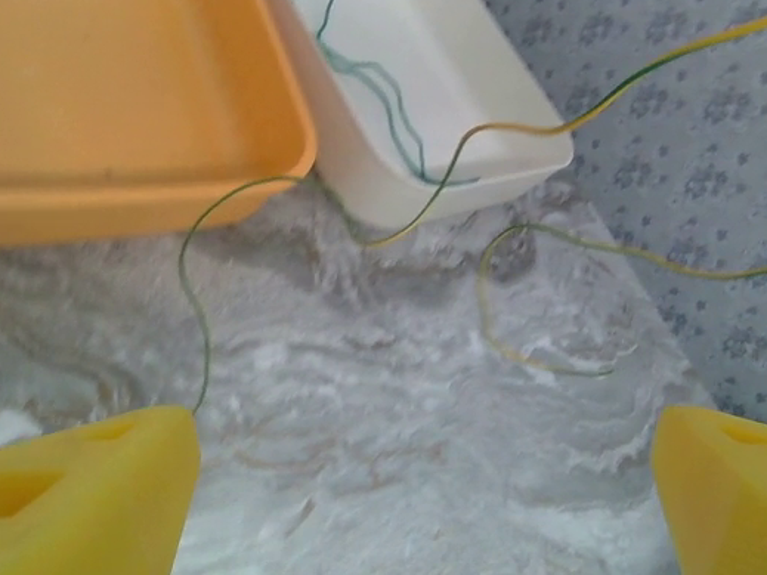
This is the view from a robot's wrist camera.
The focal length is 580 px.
(1) Trimming one side off the image so that the small white crumb at pixel (11, 426) stays in, which side goes, the right or left?
a. right
b. left
Solution: a
(2) If the small white crumb at pixel (11, 426) switched sides relative to the gripper, would it end up on the camera's right?
a. no
b. yes
Solution: b
